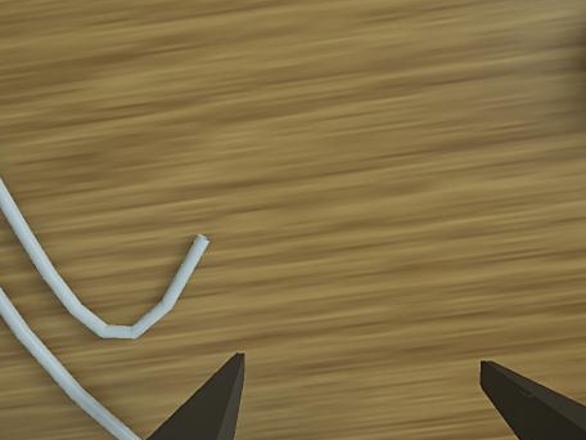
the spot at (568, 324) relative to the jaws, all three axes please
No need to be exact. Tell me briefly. Head 0.07 m right, 0.00 m up and 0.02 m forward.
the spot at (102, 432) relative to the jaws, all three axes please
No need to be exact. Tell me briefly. Head 0.08 m left, 0.03 m down and 0.02 m forward.
